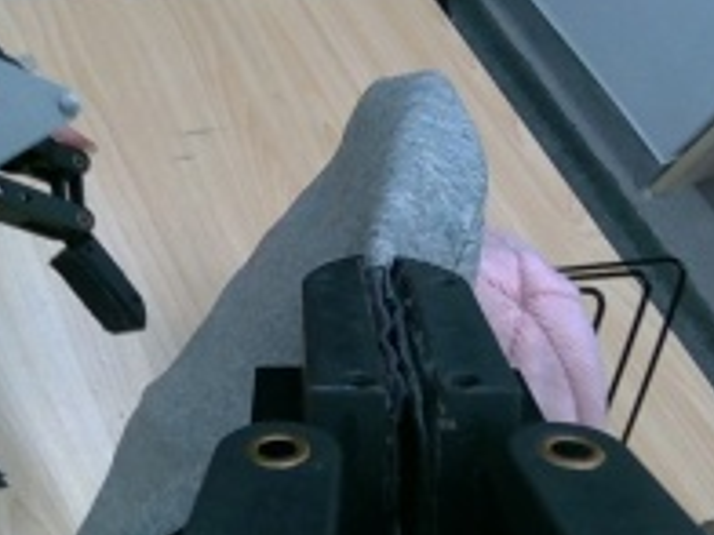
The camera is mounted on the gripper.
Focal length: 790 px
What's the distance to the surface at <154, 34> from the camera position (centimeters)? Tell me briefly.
58.1 centimeters.
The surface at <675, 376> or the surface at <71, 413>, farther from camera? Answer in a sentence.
My answer is the surface at <675, 376>.
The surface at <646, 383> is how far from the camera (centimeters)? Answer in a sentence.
It's 56.8 centimeters away.
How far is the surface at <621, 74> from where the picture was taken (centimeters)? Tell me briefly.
163.9 centimeters or so.
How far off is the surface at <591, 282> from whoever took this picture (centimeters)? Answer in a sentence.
The camera is 60.5 centimeters from the surface at <591, 282>.
